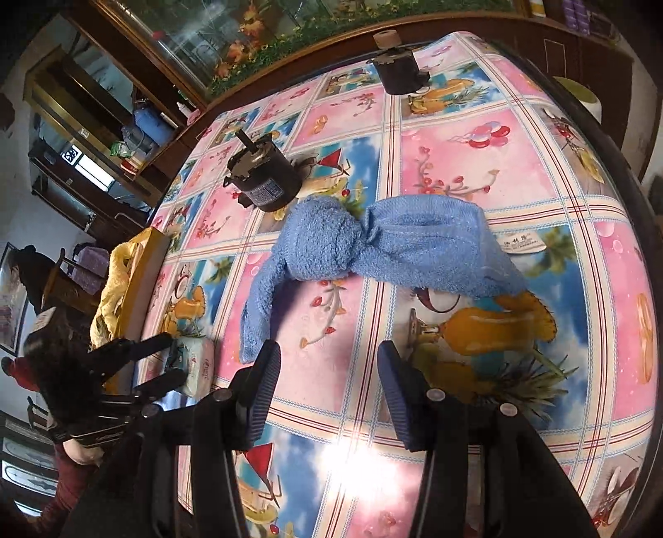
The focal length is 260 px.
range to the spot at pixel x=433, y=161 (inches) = 8
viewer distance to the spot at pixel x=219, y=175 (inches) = 15
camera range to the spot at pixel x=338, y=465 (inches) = 5
